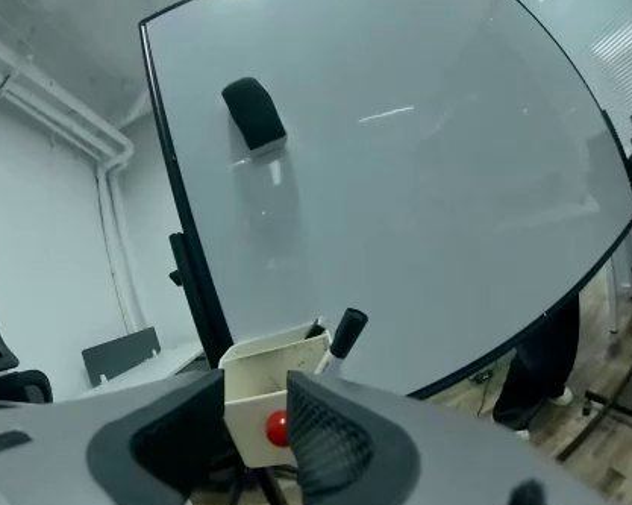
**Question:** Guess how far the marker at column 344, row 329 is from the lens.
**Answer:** 0.181 metres.

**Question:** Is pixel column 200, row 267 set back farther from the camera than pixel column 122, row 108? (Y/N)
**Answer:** N.

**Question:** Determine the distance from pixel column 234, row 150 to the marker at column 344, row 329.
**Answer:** 0.268 metres.

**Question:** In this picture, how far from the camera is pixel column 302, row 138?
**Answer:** 0.301 metres.

